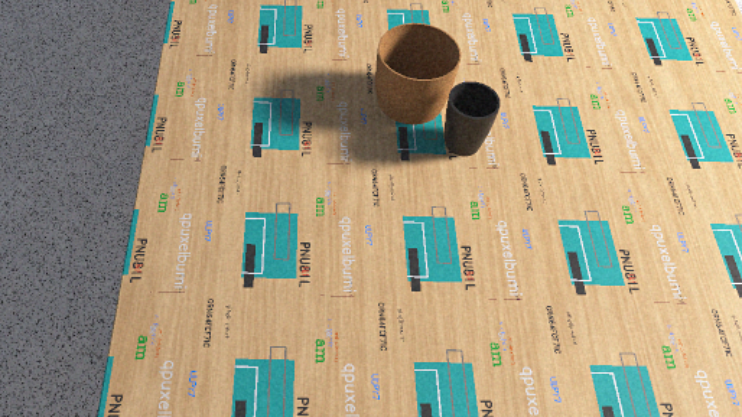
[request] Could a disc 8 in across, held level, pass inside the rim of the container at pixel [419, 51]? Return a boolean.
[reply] False
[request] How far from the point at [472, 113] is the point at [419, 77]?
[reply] 4 in
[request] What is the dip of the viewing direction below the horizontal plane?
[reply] 54°
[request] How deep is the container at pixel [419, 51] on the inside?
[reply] 3 in
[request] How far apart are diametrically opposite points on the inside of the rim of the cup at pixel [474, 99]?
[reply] 2 in
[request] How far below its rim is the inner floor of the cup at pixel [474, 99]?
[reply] 3 in
